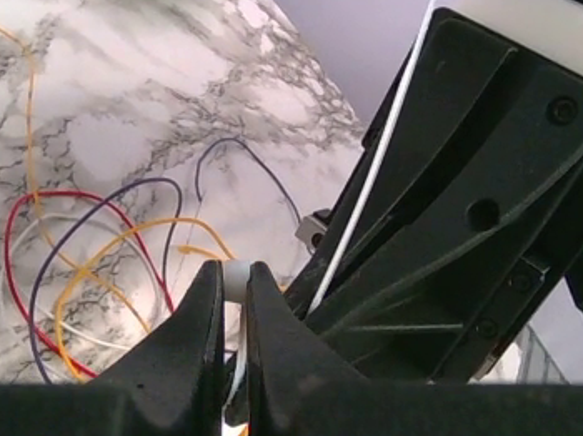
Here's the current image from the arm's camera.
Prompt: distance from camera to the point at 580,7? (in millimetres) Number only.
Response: 186

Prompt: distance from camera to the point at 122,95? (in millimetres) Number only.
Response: 399

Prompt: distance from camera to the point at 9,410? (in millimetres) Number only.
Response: 33

